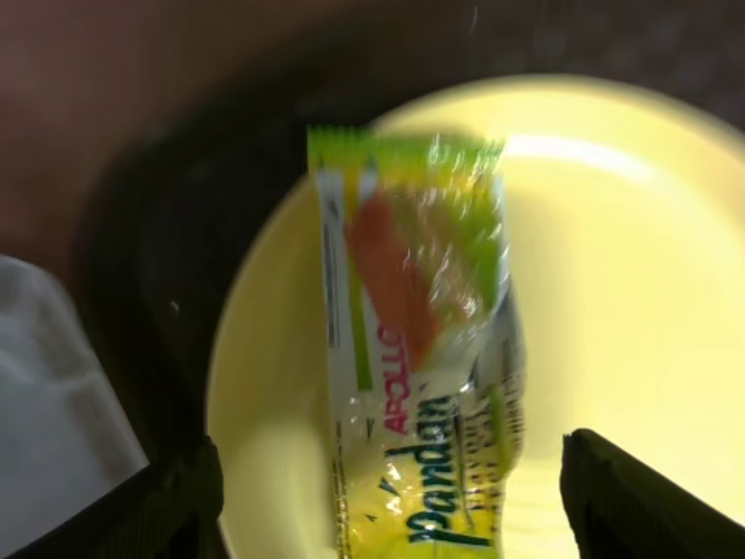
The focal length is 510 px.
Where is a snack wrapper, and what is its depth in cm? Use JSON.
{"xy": [424, 347], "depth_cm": 14.1}
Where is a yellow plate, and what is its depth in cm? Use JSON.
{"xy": [689, 272], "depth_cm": 15.5}
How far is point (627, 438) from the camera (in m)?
0.150
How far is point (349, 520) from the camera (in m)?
0.134
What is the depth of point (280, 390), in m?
0.141
